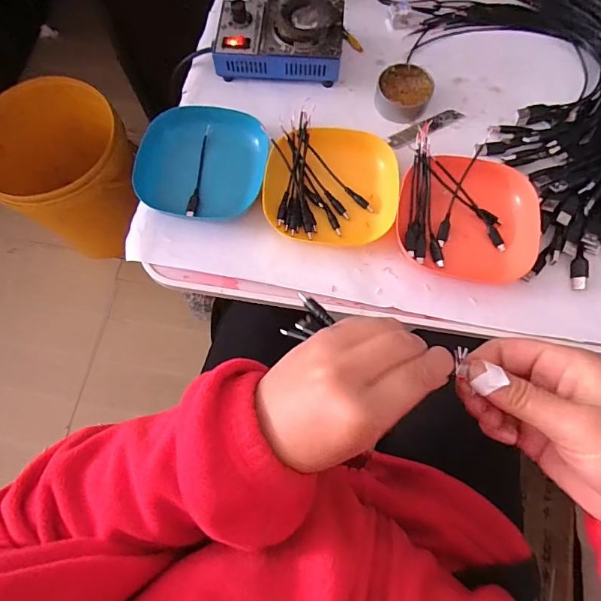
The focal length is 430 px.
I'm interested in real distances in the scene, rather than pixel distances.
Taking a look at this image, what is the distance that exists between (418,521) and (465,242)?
0.27 m

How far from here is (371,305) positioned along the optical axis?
43.2 centimetres

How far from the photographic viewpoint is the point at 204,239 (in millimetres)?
452

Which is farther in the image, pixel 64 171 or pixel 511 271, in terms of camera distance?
pixel 64 171

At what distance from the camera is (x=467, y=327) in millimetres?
428

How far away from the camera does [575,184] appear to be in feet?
1.46

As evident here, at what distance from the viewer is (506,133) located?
48.7cm

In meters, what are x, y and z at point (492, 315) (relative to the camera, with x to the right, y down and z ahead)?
(0.190, 0.014, 0.428)

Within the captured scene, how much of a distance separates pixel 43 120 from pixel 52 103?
0.04m

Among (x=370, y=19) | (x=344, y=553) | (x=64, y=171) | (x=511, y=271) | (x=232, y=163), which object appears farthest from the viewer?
(x=64, y=171)

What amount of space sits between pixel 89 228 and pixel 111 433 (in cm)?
64.5

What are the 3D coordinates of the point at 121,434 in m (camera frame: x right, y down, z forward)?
(-0.124, 0.092, 0.292)

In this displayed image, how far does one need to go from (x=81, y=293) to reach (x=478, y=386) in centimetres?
113.7

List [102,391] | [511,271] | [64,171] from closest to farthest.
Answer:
[511,271], [102,391], [64,171]

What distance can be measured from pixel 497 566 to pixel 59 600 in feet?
1.09

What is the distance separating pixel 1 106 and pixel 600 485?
1063 mm

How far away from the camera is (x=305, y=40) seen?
19.25 inches

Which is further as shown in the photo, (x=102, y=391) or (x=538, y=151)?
(x=102, y=391)

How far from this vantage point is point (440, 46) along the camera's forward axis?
1.779 ft

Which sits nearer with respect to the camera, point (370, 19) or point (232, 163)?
point (232, 163)

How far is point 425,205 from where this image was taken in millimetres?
451

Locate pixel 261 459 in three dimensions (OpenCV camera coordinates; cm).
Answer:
(-2.2, 8.7, 23.6)

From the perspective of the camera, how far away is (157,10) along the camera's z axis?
0.83 meters
